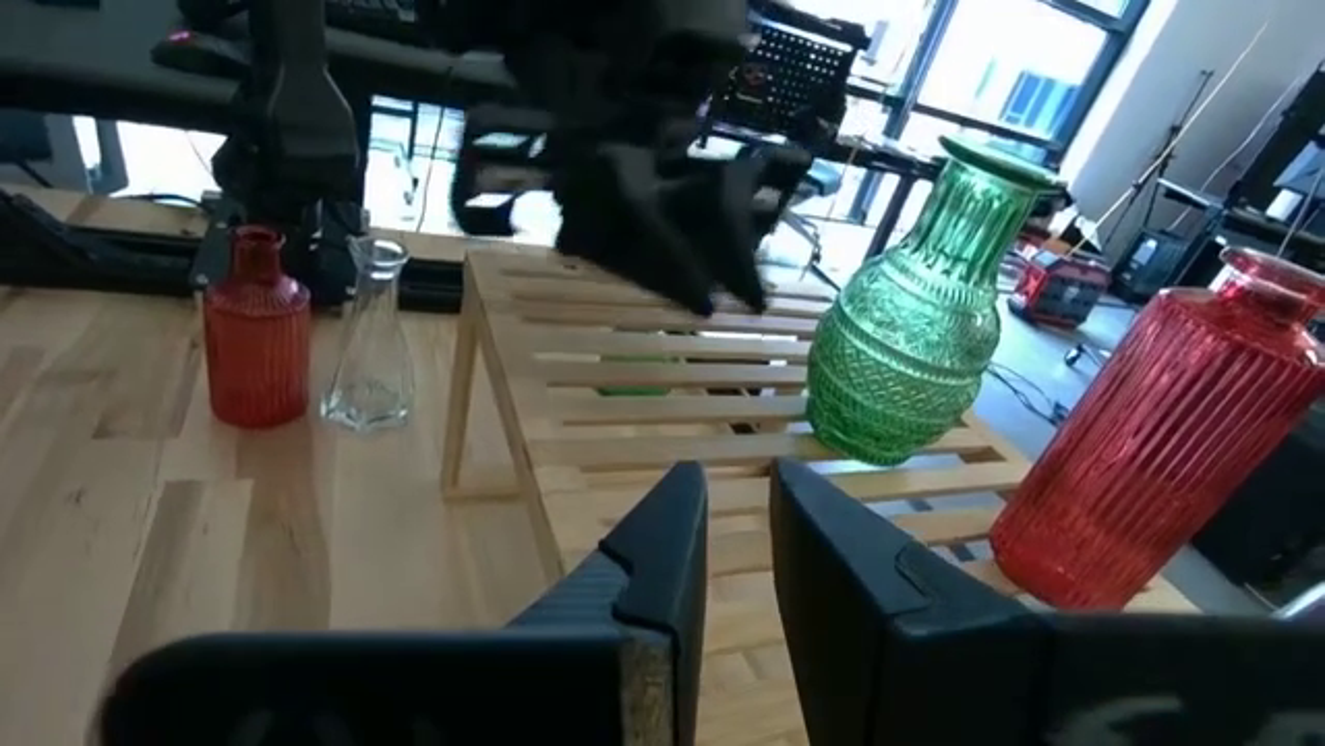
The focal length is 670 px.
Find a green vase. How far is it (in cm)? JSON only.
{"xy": [907, 328], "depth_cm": 26.6}
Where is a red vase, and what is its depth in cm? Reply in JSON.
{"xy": [1208, 384], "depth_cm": 20.3}
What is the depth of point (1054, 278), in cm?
416.0
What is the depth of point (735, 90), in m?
2.33
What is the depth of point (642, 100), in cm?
30.3
